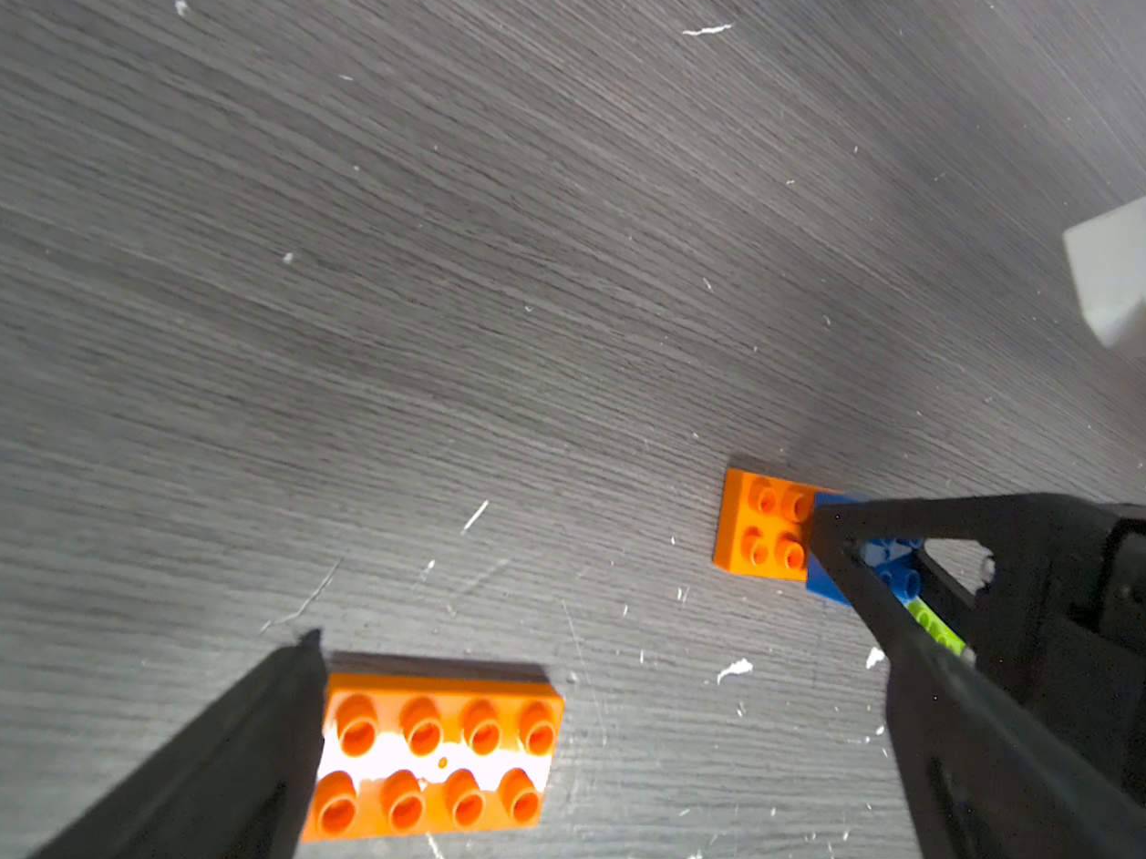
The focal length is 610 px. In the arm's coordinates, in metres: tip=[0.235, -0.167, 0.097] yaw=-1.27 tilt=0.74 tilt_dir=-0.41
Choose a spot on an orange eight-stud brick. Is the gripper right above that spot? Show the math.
Orange eight-stud brick: pixel (434, 758)
Where the gripper would land: (437, 559)
Error right in the image ≈ -0.003 m
Error up in the image ≈ -0.044 m
Image right, in the arm's axes = (cos(yaw), sin(yaw)) = (cos(-1.27), sin(-1.27)) = (0.296, -0.955)
Image up, in the arm's axes = (-sin(yaw), cos(yaw)) = (0.955, 0.296)
Move = error right × image right + error up × image up = -0.003 × (0.296, -0.955) + (-0.044) × (0.955, 0.296) = (-0.043, -0.010) m
Goal = tip + move = (0.235, -0.167) + (-0.043, -0.010) = (0.192, -0.177) m
Length of the move = √((-0.043)² + (-0.010)²) = 0.044 m
Lined up (within 0.02 m)? 0.044 ≥ 0.02, so no
